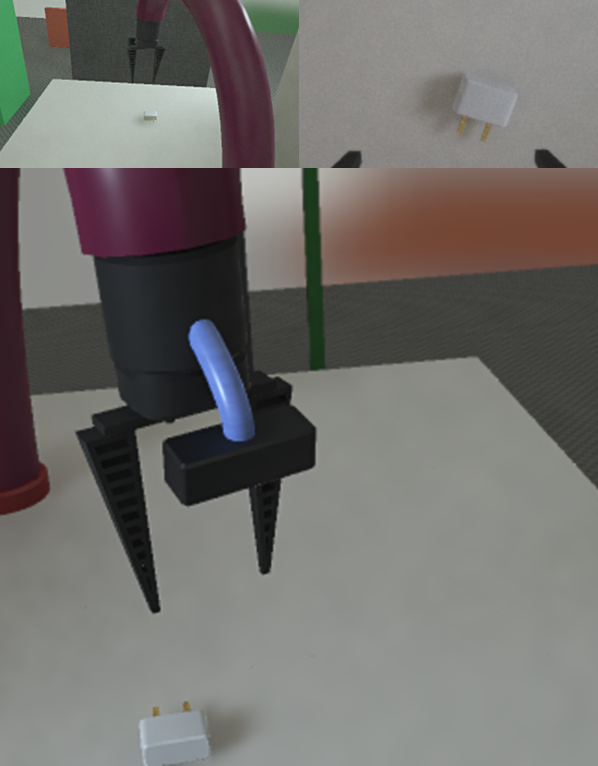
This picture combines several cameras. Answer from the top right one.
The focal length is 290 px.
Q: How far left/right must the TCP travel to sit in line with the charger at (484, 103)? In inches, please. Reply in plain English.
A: The left/right gap between the gripper fingers and the charger at (484, 103) measures 1.0 in right.
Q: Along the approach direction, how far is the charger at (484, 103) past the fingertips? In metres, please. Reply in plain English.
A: To be level with the charger at (484, 103), the gripper must still advance 0.097 m.
